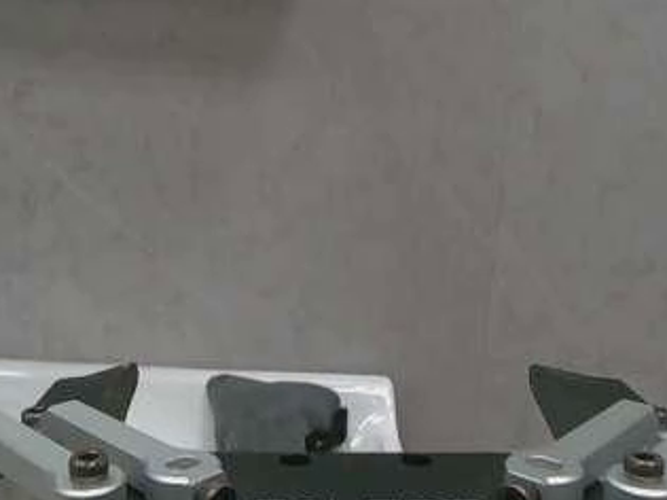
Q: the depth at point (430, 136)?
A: 65.4 centimeters from the camera.
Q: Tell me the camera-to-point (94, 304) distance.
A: I'd estimate 65.8 centimeters.
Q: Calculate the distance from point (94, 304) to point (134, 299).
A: It comes to 3.2 centimeters.
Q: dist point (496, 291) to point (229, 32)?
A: Roughly 30.4 centimeters.
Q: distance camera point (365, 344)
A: Estimated at 69.4 centimeters.
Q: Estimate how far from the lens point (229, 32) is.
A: Point (229, 32) sits about 61.4 centimeters away.
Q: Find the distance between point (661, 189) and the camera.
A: 68.6 centimeters from the camera.
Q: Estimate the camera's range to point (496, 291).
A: 69.5 centimeters, roughly.
